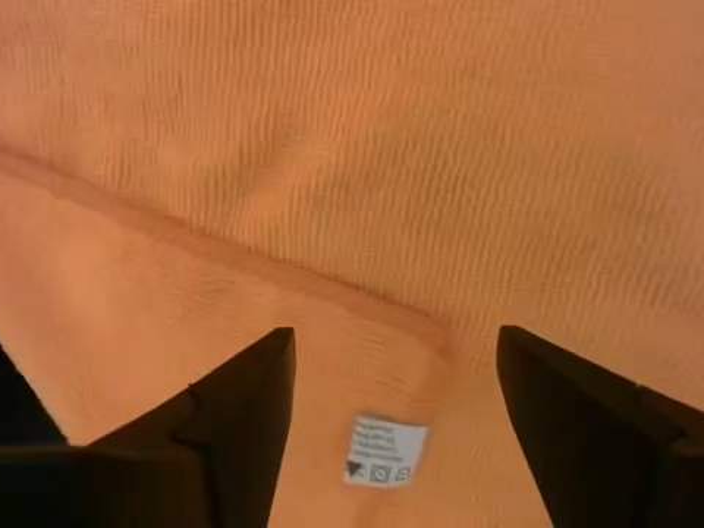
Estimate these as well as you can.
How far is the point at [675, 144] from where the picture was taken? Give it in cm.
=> 10.5 centimetres.
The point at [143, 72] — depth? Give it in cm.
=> 12.6 centimetres.
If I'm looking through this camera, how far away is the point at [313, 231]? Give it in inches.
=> 5.0 inches.
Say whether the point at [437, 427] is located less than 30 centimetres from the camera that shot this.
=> Yes.
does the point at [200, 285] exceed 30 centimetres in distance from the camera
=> No.
